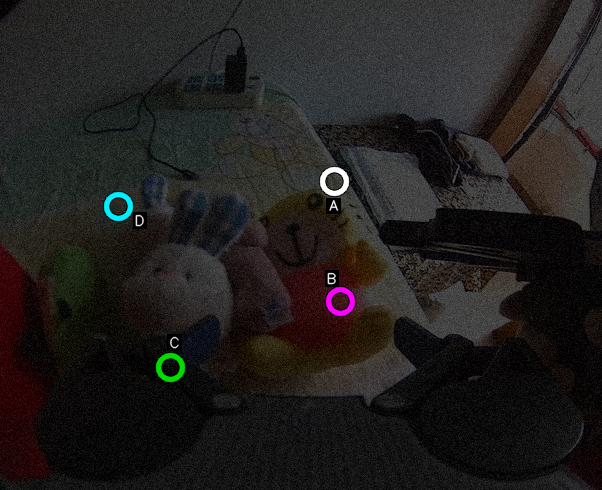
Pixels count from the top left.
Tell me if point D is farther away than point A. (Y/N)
N
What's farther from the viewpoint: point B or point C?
point B
